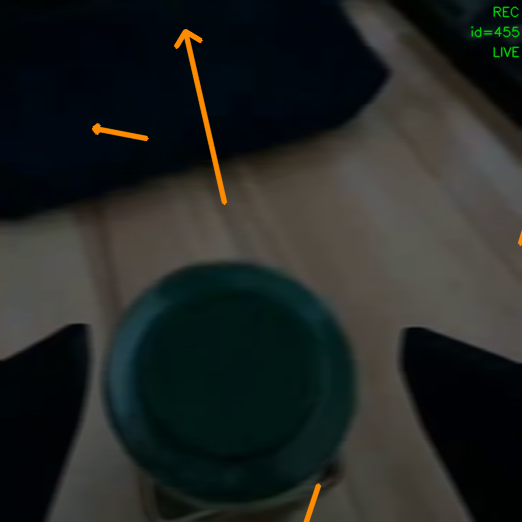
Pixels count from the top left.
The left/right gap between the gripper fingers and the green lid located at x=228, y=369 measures 0.7 cm to the left.
